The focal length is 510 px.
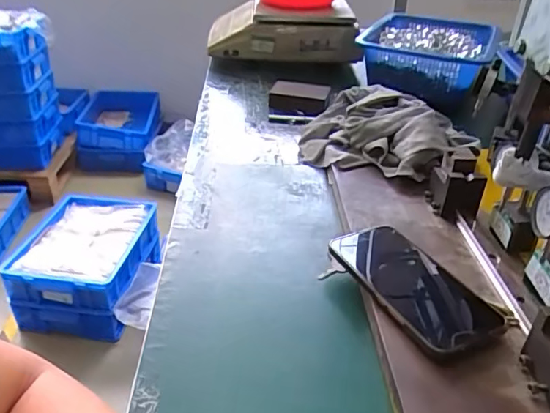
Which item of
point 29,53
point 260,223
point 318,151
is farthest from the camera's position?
point 29,53

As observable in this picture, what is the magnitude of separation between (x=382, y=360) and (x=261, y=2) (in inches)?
38.72

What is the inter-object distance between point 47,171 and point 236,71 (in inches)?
51.45

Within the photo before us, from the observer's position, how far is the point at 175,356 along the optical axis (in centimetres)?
41.0

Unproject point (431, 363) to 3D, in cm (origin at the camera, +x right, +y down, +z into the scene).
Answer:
(11.7, 11.7, 38.4)

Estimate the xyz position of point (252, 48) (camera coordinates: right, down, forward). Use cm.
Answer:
(-5.0, -35.0, 113.1)

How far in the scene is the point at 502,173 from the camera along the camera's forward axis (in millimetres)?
412

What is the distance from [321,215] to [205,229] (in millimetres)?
137

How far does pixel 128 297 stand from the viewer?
4.365 ft

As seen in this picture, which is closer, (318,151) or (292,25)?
(318,151)

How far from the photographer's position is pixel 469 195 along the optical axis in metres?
0.547

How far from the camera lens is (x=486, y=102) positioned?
647 millimetres

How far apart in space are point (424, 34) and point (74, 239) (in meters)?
1.135

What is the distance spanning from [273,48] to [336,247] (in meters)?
0.708

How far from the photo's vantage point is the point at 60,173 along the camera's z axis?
227.7cm

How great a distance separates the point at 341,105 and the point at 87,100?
2.272 m

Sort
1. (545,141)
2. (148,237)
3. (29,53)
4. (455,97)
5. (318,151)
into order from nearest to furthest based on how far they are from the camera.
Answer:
(545,141) → (318,151) → (455,97) → (148,237) → (29,53)

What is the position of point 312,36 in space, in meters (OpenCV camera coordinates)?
(0.078, -0.354, 1.062)

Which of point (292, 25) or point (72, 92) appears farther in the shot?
point (72, 92)

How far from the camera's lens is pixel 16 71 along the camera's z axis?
1983 millimetres

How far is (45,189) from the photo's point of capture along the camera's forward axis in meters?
2.074

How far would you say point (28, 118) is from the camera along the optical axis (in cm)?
205.4

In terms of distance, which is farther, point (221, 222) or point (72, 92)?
point (72, 92)
